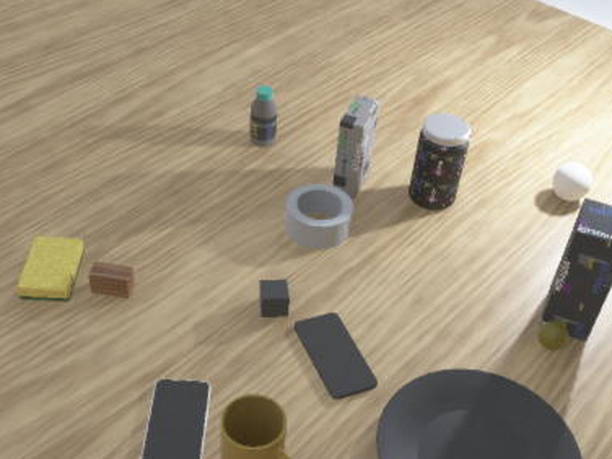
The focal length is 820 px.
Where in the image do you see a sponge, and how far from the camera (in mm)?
(51, 269), 1216 mm

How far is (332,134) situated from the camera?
1568 millimetres

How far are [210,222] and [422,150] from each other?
366 millimetres

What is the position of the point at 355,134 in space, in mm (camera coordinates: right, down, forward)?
(80, -154, 1339)

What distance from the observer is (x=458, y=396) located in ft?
3.646

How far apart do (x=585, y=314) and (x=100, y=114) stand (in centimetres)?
94.0

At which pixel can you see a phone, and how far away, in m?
(174,433), 1.037 m

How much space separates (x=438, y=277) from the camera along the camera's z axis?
129.6cm

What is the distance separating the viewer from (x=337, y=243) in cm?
133.2

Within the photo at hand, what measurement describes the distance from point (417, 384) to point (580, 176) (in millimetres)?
537

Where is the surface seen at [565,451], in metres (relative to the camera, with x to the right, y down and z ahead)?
(0.331, 0.284, 1.047)

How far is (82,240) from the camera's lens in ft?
4.168

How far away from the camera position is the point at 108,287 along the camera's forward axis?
120.6 cm

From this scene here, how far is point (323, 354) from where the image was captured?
115.3 cm

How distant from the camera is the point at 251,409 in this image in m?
0.987

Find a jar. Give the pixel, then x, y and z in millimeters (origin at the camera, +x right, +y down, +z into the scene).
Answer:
(438, 161), at (215, -109, 1345)
